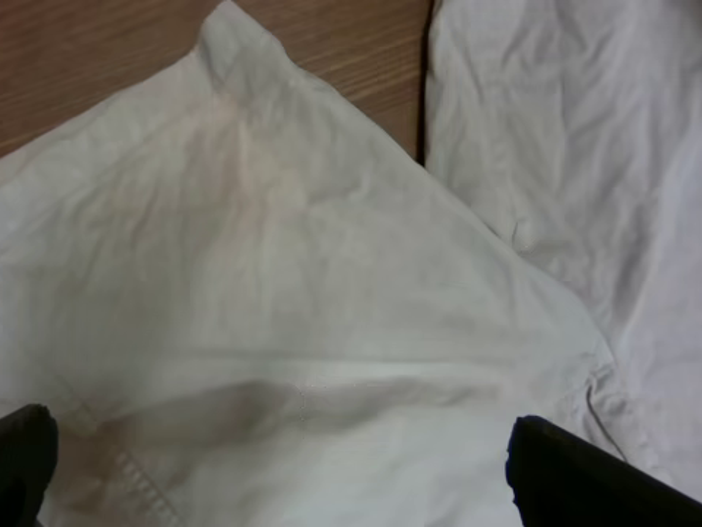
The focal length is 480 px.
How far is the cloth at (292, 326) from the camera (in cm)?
28.3
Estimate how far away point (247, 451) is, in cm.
27.6
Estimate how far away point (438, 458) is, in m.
0.298
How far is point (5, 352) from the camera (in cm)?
25.2
